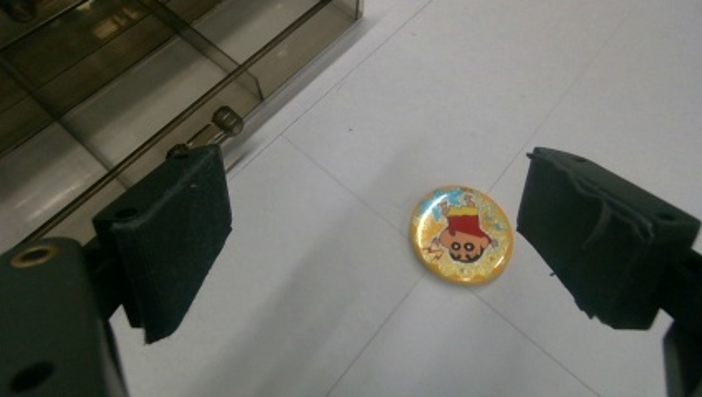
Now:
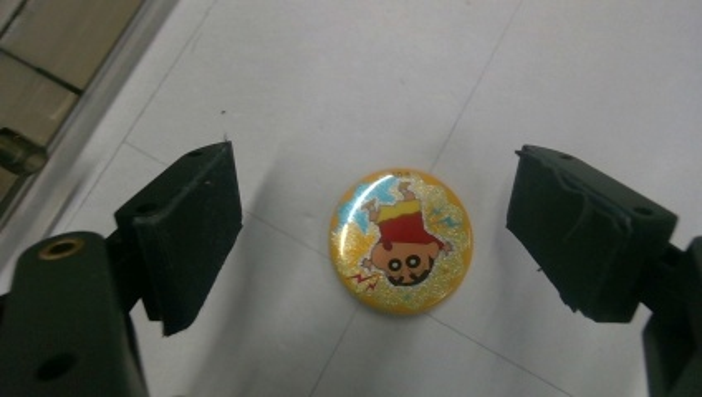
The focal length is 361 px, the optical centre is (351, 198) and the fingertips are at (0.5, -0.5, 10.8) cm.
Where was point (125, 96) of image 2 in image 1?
[288, 108]
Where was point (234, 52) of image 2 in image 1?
[364, 95]
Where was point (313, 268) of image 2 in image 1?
[394, 242]
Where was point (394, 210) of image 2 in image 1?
[459, 211]
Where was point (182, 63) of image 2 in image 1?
[330, 96]
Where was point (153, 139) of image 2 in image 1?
[300, 137]
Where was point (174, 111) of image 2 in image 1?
[318, 123]
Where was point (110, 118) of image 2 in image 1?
[276, 118]
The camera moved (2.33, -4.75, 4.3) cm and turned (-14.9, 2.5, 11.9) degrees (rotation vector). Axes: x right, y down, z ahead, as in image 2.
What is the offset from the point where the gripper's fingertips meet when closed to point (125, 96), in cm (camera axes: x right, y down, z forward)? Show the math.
In image 1: (288, 108)
Lens distortion: small
Without the rotation = (288, 108) rotated by (14.9, -2.5, -11.9) degrees = (235, 17)
Parallax in x = 235 - 125 = 110 px
Pixels from centre = 235 - 351 = -116 px
Depth = (focal length × move right - pixels from centre × move ahead) / parallax = (361 × 2.33 - (-116) × 4.3) / 110 = (841.13 - (-498.8)) / 110 = 1339.93 / 110 = 12.2 cm
Right of the camera = (x - centre x) × depth / focal length = (125 - 351) × 12.2 / 361 = -7.6 cm
Down from the camera = (y - centre y) × depth / focal length = (96 - 198) × 12.2 / 361 = -3.4 cm
From the fingertips = (right, down, depth) - fingertips = (-7.6, -3.4, 12.2) - (0.5, -0.5, 10.8) = (-8.1, -2.9, 1.4) cm
If I closed now, would that point be between the fingertips? no
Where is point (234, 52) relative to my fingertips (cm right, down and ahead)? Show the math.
In image 1: (364, 95)
Lens distortion: small
Without the rotation = (364, 95) rotated by (14.9, -2.5, -11.9) degrees = (314, -16)
Parallax in x = 314 - 234 = 80 px
Pixels from centre = 314 - 351 = -37 px
Depth = (focal length × move right - pixels from centre × move ahead) / parallax = (361 × 2.33 - (-37) × 4.3) / 80 = (841.13 - (-159.1)) / 80 = 1000.23 / 80 = 12.5 cm
Right of the camera = (x - centre x) × depth / focal length = (234 - 351) × 12.5 / 361 = -4.1 cm
Down from the camera = (y - centre y) × depth / focal length = (52 - 198) × 12.5 / 361 = -5.1 cm
From the fingertips = (right, down, depth) - fingertips = (-4.1, -5.1, 12.5) - (0.5, -0.5, 10.8) = (-4.6, -4.6, 1.7) cm
If I closed now, would that point be between the fingertips? no
